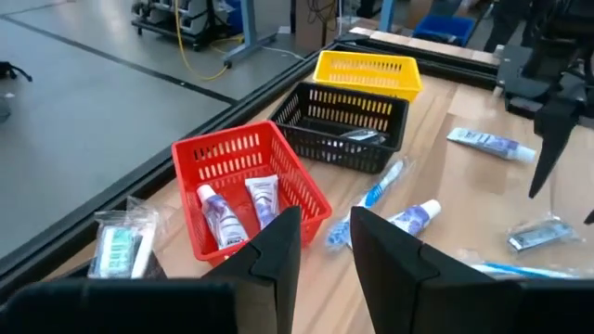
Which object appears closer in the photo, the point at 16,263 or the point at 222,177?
the point at 16,263

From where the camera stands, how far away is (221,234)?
275mm

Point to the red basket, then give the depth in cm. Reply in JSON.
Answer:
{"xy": [239, 179], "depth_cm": 34.9}

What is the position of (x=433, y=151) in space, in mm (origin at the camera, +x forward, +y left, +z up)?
(396, -178, 24)

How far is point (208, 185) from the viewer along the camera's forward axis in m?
0.317

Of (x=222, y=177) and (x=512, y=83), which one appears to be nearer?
(x=222, y=177)

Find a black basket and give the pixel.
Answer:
[345, 130]

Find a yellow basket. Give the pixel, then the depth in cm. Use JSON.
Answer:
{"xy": [366, 71], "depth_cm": 50.7}

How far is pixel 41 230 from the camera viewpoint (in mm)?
1255

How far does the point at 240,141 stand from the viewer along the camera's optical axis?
0.342 meters

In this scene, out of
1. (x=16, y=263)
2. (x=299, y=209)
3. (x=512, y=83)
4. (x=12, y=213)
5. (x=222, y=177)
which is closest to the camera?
(x=299, y=209)

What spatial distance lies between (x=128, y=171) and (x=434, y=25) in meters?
2.724

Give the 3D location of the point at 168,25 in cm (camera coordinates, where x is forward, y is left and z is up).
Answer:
(283.1, 124.5, 137.2)

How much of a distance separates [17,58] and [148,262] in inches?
135.51

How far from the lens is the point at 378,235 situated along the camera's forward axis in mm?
80

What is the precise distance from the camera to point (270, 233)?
0.083 m

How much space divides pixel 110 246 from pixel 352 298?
0.619 ft

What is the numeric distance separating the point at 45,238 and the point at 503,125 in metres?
0.577

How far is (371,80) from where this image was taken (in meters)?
0.510

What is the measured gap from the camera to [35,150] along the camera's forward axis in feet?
5.447
